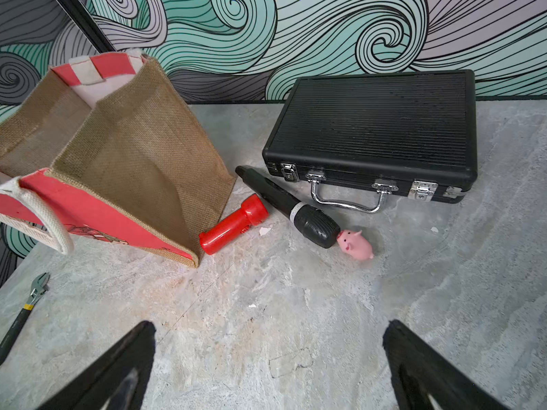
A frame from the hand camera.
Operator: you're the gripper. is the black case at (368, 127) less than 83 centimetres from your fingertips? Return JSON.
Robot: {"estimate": true}
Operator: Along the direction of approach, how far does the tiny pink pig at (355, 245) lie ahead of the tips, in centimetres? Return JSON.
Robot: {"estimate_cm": 18.8}
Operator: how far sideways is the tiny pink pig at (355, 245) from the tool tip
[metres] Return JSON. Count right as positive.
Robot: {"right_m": 0.119}
